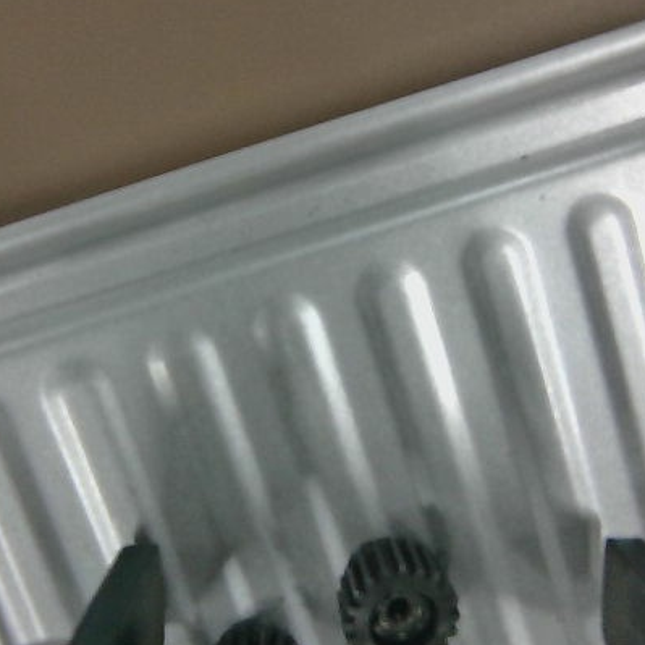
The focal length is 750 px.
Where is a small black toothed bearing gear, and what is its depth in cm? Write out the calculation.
Pixel: (400, 600)
Opposite edges: (342, 621), (451, 585)
Apparent size = sqrt((451 - 342)^2 + (621 - 585)^2) = 115 px
Physical size ≈ 2.1 cm
Distance = focal length * physical size / apparent size = 750 * 2.1 / 115 = 13.7 cm
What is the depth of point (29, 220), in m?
0.129
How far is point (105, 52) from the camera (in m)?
0.134
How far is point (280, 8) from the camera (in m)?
0.133
